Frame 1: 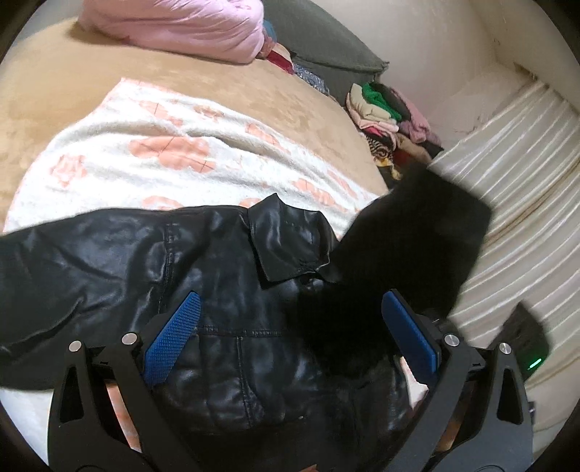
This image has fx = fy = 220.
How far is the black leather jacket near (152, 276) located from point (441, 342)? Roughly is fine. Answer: 22 cm
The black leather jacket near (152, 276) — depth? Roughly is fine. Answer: 18 cm
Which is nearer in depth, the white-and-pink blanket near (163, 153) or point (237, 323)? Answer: point (237, 323)
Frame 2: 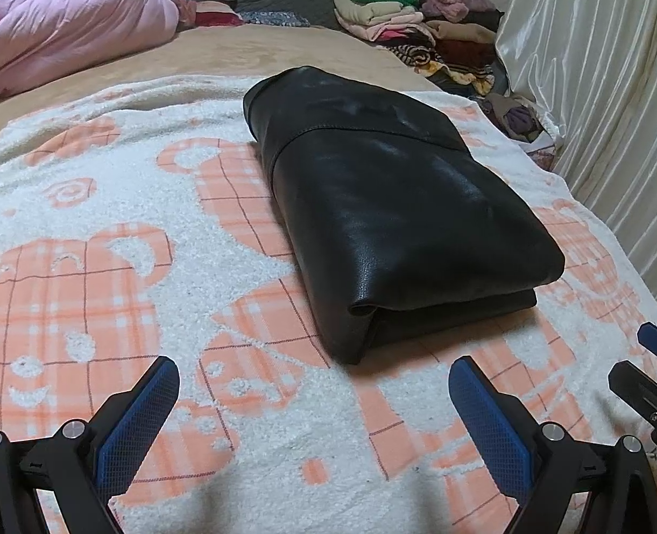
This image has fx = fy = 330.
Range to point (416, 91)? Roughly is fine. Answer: 74 cm
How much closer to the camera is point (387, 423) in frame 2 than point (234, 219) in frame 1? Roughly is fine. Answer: 13 cm
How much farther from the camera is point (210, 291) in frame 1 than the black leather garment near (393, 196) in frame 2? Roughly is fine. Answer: 3 cm
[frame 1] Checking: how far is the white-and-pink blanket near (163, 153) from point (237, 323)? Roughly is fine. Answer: 27 cm
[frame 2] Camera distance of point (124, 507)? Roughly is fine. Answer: 10 cm
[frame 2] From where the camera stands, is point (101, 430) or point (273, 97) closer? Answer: point (101, 430)
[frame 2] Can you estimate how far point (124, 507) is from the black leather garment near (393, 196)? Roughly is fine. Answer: 23 cm
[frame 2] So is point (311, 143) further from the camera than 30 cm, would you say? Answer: no
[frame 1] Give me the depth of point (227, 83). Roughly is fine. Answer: 58 cm
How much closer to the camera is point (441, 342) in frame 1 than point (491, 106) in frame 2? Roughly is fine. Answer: 134 cm
